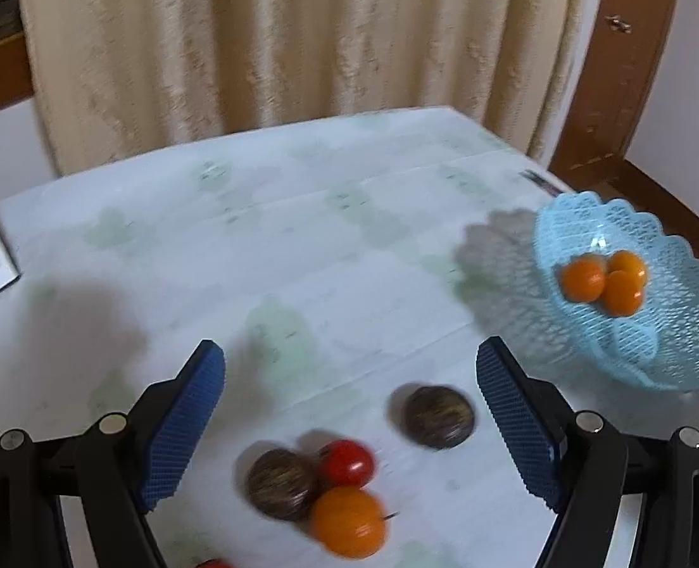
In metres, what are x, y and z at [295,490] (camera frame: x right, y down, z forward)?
(-0.026, 0.103, 0.174)

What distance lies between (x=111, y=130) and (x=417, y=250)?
0.53 m

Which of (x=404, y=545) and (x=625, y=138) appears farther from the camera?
(x=625, y=138)

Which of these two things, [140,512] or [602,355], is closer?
[140,512]

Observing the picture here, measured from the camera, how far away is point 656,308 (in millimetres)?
290

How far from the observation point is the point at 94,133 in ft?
1.64

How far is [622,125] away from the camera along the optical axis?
1.66 metres

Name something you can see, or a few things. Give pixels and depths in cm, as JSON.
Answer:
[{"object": "pale patterned tablecloth", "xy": [291, 233], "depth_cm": 32.7}, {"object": "red tomato", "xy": [348, 460], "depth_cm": 18.5}, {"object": "light-blue lattice basket", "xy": [671, 367], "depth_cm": 23.7}]

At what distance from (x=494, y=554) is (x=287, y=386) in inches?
6.39

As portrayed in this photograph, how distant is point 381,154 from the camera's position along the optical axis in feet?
1.41

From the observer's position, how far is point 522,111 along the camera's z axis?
853mm

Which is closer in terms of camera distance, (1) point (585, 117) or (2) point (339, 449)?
(2) point (339, 449)

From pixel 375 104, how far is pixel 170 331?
72.0 centimetres

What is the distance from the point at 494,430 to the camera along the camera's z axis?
0.22 metres

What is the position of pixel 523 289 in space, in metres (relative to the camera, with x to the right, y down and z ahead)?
(0.146, 0.007, 0.305)

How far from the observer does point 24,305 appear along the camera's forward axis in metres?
0.24

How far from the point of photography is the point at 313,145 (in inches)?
16.66

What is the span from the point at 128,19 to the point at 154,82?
106mm
